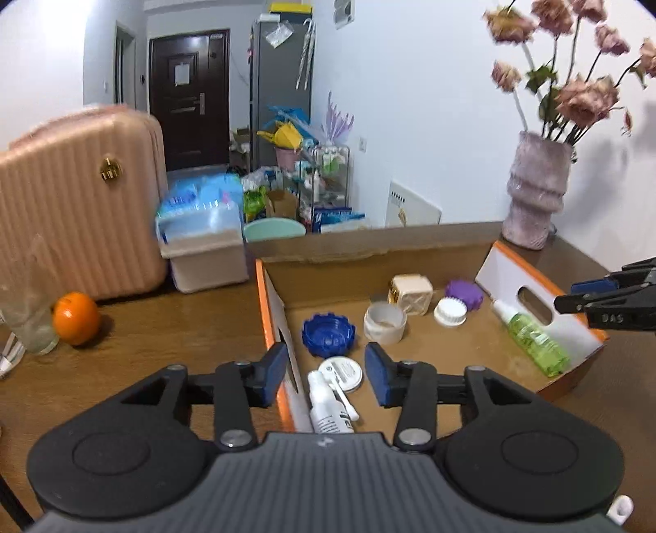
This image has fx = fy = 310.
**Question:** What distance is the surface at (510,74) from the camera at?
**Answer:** Looks like 40.3 centimeters.

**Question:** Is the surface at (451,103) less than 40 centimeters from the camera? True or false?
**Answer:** false

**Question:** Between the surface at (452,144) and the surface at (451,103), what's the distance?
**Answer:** Best guess: 16.7 centimeters.

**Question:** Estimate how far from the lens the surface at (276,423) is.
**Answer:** 22.9 centimeters or so.

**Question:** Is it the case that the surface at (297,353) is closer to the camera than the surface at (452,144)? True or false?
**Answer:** true

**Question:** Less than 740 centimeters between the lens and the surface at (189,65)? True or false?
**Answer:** true

